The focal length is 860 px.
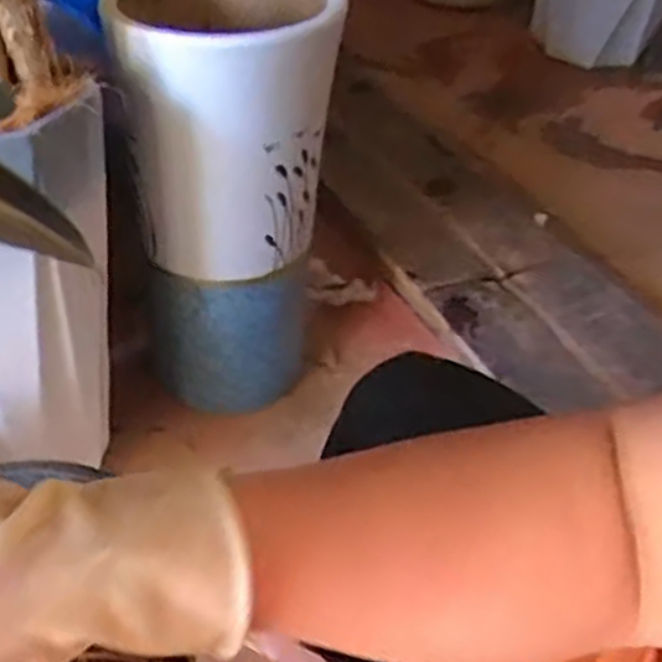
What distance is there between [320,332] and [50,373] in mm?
510

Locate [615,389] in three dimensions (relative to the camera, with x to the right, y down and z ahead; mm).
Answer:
(352, 70, 1176)

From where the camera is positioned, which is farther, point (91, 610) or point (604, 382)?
point (604, 382)

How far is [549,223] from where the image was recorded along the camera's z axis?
4.679ft

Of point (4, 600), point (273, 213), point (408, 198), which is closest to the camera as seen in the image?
point (4, 600)

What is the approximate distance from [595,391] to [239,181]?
1.744 ft

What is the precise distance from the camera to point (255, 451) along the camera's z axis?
45.42 inches

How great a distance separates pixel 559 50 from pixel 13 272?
1879 mm

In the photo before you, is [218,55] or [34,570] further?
[218,55]

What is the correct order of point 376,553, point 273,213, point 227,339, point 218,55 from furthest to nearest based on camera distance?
point 227,339 → point 273,213 → point 218,55 → point 376,553

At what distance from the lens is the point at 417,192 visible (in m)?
1.493

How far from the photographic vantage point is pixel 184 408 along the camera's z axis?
1.192 metres

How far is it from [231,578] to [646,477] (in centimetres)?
15.4

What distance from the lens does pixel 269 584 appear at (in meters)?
0.334

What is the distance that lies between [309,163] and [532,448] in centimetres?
71.3

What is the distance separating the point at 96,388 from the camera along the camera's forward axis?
40.80 inches

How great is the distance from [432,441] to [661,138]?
149.0 centimetres

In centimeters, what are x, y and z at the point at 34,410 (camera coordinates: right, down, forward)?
(-32.6, 8.9, 92.5)

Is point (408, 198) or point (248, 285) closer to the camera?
point (248, 285)

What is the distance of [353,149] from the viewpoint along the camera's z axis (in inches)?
61.81

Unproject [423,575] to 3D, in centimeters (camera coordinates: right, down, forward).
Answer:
(3.3, 9.1, 34.3)

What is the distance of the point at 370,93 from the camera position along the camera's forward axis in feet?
5.948

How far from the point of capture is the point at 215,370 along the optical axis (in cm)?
117.1
